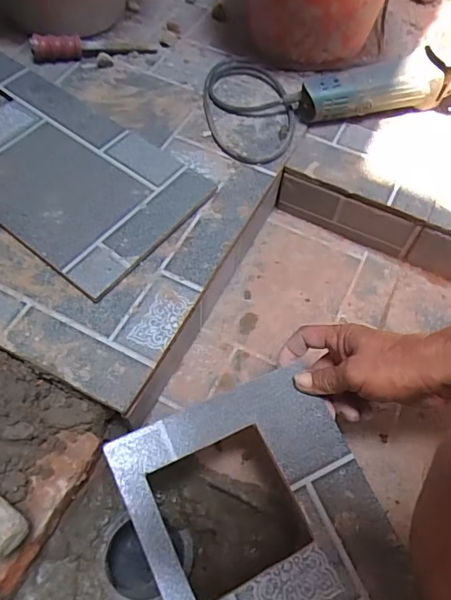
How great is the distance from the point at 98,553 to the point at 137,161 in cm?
44.6

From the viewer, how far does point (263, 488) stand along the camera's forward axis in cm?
49.9

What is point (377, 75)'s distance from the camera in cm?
63.4

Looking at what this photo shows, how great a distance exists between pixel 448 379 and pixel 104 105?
56.6 cm

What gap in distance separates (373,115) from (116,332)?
0.46m

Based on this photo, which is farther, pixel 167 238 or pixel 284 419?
pixel 167 238

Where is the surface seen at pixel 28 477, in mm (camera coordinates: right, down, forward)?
(-188, 170, 450)

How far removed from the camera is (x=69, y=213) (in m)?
0.56

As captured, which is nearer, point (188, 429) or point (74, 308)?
point (188, 429)

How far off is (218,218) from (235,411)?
0.793ft

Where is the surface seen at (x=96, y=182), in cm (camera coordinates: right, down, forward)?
(-15.9, -14.5, 58.2)

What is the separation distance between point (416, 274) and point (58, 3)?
0.67 metres

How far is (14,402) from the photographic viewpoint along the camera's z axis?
0.47 m

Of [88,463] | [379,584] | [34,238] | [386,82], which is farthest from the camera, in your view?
[386,82]

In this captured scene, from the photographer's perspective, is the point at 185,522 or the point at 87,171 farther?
the point at 87,171

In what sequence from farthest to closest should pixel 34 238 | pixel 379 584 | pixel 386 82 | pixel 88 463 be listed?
pixel 386 82, pixel 34 238, pixel 88 463, pixel 379 584

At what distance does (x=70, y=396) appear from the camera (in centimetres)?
48.5

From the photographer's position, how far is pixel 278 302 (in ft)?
2.00

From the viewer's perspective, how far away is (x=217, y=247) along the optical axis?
1.797 ft

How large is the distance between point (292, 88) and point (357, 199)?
22.5 cm

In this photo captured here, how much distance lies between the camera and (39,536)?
16.94 inches

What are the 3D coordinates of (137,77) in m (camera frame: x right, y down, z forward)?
(-0.133, -0.335, 0.710)

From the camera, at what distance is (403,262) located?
0.63 m
